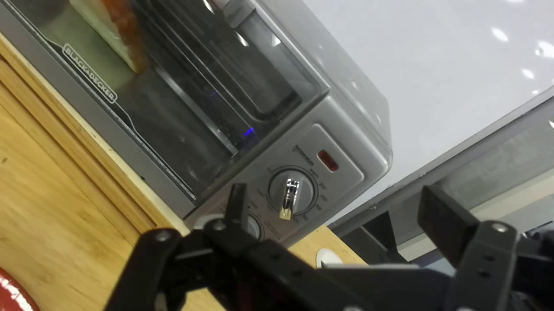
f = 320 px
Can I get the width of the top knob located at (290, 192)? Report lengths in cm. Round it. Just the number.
4
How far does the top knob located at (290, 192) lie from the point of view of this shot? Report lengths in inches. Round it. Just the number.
10
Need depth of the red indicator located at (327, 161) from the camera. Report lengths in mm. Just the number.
251
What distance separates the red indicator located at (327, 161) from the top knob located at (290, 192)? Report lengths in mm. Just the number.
39
